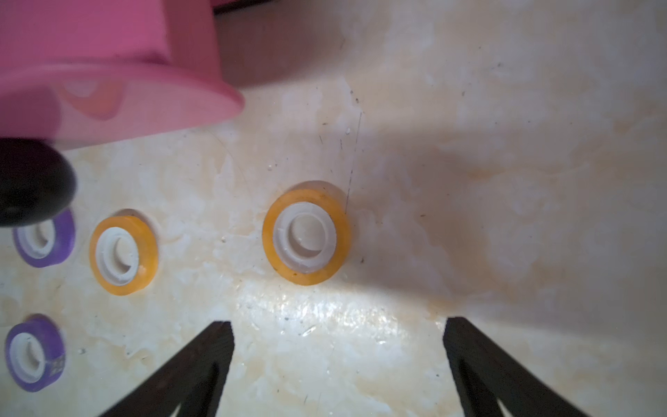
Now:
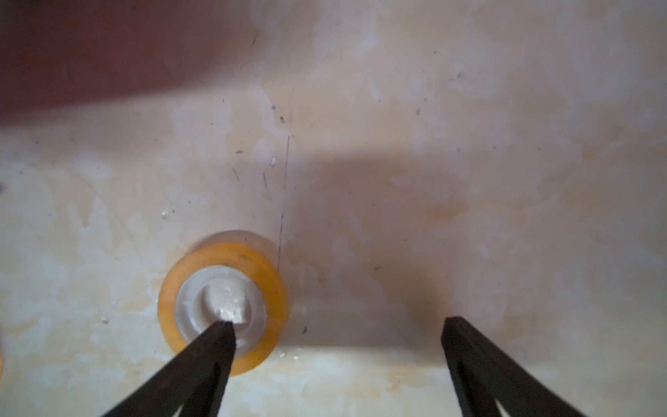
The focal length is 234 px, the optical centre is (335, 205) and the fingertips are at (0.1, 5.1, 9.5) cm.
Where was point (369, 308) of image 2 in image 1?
[414, 247]
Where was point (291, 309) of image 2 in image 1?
[353, 243]
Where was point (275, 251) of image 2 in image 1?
[344, 198]
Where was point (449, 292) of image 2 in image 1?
[483, 240]
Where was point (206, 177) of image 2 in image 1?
[300, 141]
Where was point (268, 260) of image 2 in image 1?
[339, 203]
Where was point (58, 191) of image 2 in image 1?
[204, 149]
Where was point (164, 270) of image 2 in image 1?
[265, 206]
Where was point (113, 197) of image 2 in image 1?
[238, 154]
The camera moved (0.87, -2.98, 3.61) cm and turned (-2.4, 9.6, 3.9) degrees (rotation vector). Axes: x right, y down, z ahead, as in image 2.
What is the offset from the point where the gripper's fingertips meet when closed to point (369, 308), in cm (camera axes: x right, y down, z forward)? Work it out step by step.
In image 1: (414, 247)
Lens distortion: small
Corrected for the turn = (414, 247) rotated by (2.4, -9.6, -3.9) degrees = (374, 232)
Parallax in y = 232 - 308 = -76 px
Pixels from centre = 232 - 205 = 27 px
Depth = (focal length * move down - pixels from centre * move ahead) / parallax = (234 * (-2.98) - 27 * 3.61) / (-76) = (-697.32 - 97.47) / (-76) = -794.79 / (-76) = 10.5 cm
Right of the camera ≈ 1.5 cm
Down from the camera ≈ 4.3 cm
Offset = (right, down, depth) - fingertips = (1.5, 4.3, 10.5) - (0.1, 5.1, 9.5) = (1.4, -0.8, 1.0) cm
Would closing now pinch that exact spot? maybe
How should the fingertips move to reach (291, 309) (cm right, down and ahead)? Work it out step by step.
In image 1: (353, 243)
Lens distortion: small
Corrected for the turn = (353, 243) rotated by (2.4, -9.6, -3.9) degrees = (316, 233)
Parallax in y = 233 - 309 = -76 px
Pixels from centre = 233 - 205 = 28 px
Depth = (focal length * move down - pixels from centre * move ahead) / parallax = (234 * (-2.98) - 28 * 3.61) / (-76) = (-697.32 - 101.08) / (-76) = -798.4 / (-76) = 10.5 cm
Right of the camera ≈ -1.9 cm
Down from the camera ≈ 4.4 cm
Offset = (right, down, depth) - fingertips = (-1.9, 4.4, 10.5) - (0.1, 5.1, 9.5) = (-2.0, -0.7, 1.0) cm
Would closing now pinch that exact spot? maybe
